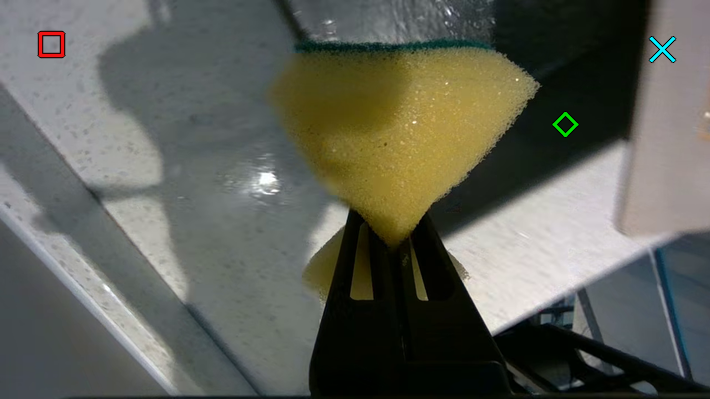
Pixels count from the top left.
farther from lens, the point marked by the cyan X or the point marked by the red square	The point marked by the cyan X
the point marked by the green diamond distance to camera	26.1 cm
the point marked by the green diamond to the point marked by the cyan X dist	6.9 cm
